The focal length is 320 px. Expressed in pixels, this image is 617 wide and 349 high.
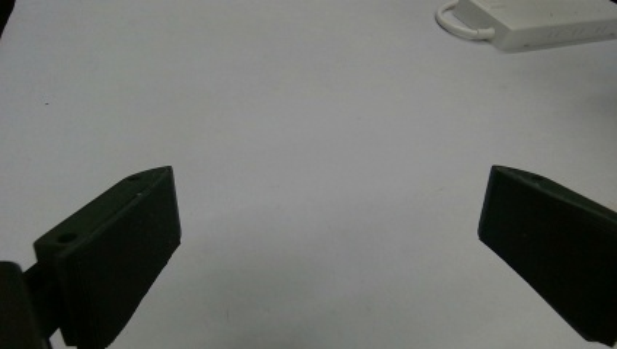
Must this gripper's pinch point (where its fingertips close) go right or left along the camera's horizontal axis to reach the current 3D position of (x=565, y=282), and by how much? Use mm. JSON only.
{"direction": "right", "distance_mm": 49}

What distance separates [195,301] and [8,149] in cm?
15.1

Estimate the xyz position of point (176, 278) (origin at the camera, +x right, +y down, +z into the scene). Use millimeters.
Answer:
(-64, 50, 152)

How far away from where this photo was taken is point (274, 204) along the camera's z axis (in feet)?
0.607

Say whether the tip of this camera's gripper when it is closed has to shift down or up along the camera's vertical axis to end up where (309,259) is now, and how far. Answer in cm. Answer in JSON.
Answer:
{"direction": "down", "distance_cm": 4.3}

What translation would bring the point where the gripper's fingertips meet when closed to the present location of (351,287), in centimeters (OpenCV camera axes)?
(1.2, 5.5, 4.9)

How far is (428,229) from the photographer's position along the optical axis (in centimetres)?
18.8

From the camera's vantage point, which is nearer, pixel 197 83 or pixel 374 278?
pixel 374 278

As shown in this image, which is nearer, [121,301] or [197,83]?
[121,301]

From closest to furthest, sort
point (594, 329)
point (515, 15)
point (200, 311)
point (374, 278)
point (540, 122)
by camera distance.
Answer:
1. point (594, 329)
2. point (200, 311)
3. point (374, 278)
4. point (540, 122)
5. point (515, 15)

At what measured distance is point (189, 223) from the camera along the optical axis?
0.561ft

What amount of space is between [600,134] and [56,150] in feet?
1.363

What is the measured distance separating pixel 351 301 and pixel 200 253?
8.0cm

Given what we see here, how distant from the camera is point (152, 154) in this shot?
19.6 centimetres

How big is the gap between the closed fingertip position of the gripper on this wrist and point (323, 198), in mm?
81

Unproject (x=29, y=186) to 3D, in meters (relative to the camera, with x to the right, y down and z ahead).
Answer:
(-0.153, 0.007, 0.172)

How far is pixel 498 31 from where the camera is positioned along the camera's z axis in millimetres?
342

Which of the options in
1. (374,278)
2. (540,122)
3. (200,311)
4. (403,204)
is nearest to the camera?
(200,311)

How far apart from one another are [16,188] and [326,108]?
19.7 cm

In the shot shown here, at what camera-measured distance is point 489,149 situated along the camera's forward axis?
241 mm

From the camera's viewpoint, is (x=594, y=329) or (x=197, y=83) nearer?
(x=594, y=329)

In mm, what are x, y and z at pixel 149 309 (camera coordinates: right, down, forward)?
(-72, 61, 142)

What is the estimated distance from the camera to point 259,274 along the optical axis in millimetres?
159

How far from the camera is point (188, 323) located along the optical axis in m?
0.140

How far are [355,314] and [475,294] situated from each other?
6.7 centimetres

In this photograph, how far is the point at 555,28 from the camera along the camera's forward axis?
0.354 metres

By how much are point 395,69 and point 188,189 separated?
214 millimetres
